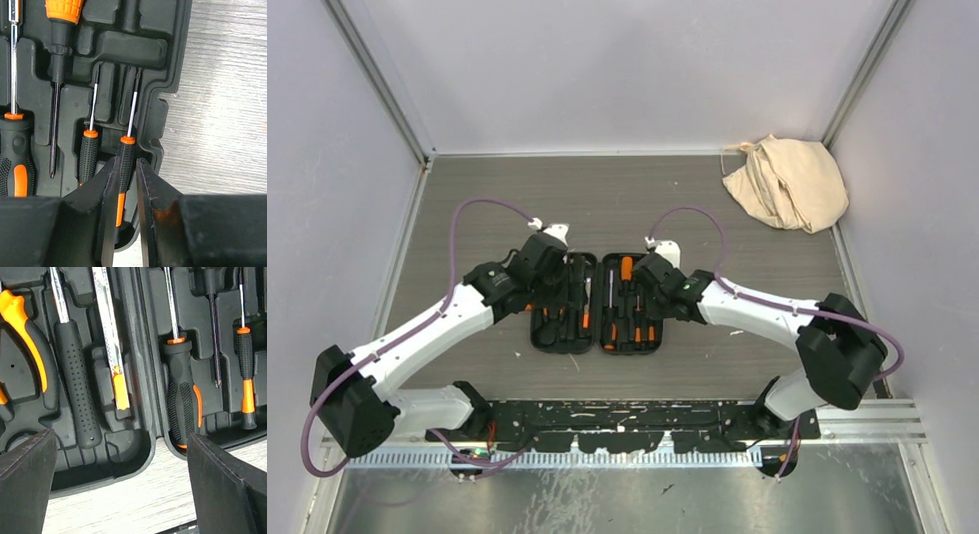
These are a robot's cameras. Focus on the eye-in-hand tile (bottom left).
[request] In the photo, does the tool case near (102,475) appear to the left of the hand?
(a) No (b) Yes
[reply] (b)
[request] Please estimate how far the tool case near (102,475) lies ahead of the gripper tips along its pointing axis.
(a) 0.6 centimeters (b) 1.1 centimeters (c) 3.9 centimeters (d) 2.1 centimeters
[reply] (c)
